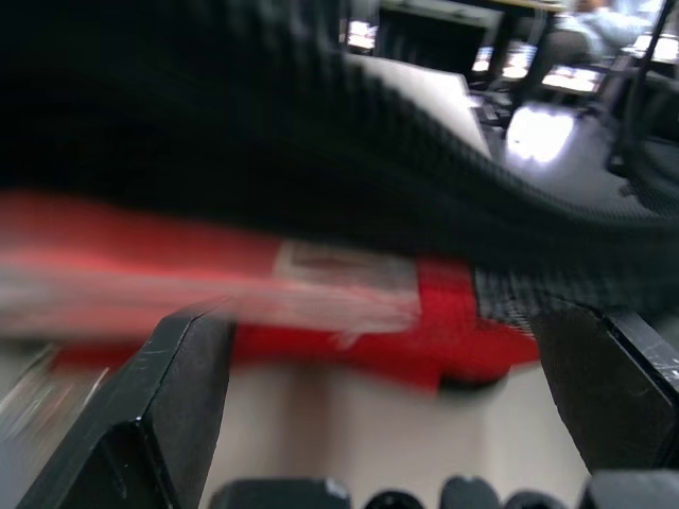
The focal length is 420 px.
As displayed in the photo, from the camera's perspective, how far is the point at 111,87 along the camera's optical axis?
0.070m

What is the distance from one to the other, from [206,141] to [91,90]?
0.021 m

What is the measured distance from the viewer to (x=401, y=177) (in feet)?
0.251

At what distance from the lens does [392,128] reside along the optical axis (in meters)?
0.071

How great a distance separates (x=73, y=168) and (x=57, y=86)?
0.017 metres

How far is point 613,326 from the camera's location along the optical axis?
2.94 inches

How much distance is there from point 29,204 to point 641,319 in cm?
12.3

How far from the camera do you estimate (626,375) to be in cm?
7.0

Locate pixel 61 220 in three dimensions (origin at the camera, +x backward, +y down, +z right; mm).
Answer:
(-89, -8, -60)

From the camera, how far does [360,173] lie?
76 mm

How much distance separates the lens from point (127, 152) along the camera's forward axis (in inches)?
3.08

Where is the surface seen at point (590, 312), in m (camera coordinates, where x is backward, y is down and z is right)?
(-0.080, 0.011, 0.048)

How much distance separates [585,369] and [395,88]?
64 millimetres

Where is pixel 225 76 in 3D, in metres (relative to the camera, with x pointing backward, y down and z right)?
(-0.068, -0.029, -0.018)

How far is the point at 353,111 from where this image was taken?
0.229 ft

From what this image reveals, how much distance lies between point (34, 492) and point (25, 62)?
68 millimetres

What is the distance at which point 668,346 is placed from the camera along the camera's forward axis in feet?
0.221

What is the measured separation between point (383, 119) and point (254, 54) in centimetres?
2.3
